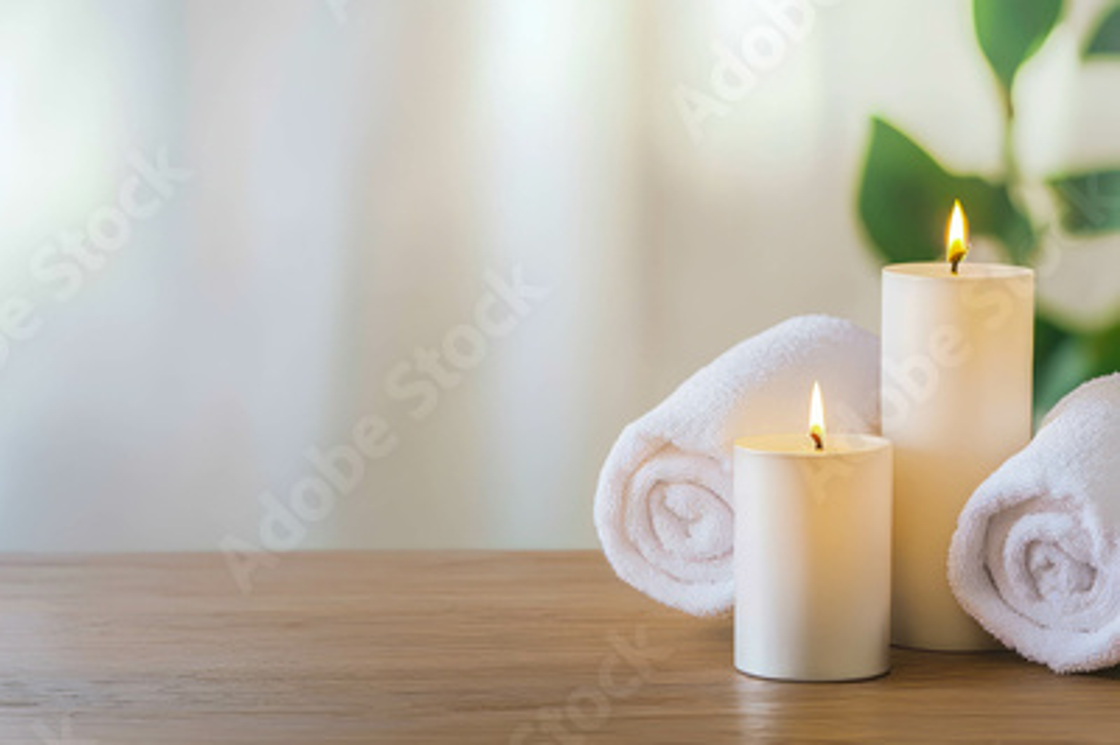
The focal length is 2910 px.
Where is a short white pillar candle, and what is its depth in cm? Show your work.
Position in the image: (813, 555)
Edge pixels: (813, 679), (816, 432)
Size in pixels = sqrt((816 - 813)^2 + (679 - 432)^2) = 247 px
Physical size ≈ 10.3 cm
Distance from the camera = focal length * physical size / size in pixels = 2910 * 10.3 / 247 = 121.3 cm
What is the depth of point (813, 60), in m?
1.608
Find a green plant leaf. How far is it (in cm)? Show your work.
Position in the image: (928, 203)
Edge pixels: (863, 175), (1034, 245)
Size in pixels = sqrt((1034 - 863)^2 + (245 - 175)^2) = 185 px
Physical size ≈ 10.3 cm
Distance from the camera = focal length * physical size / size in pixels = 2910 * 10.3 / 185 = 162.0 cm
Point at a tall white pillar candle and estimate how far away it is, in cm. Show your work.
Position in the image: (950, 421)
Edge pixels: (922, 645), (961, 219)
Size in pixels = sqrt((961 - 922)^2 + (645 - 219)^2) = 428 px
Physical size ≈ 18.4 cm
Distance from the camera = focal length * physical size / size in pixels = 2910 * 18.4 / 428 = 125.1 cm
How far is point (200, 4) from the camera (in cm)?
158.5
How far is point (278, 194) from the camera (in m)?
1.598
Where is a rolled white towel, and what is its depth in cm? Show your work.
Position in the image: (698, 446)
Edge pixels: (614, 569), (844, 320)
Size in pixels = sqrt((844 - 614)^2 + (569 - 320)^2) = 339 px
Physical size ≈ 15.0 cm
Distance from the camera = focal length * physical size / size in pixels = 2910 * 15.0 / 339 = 128.8 cm
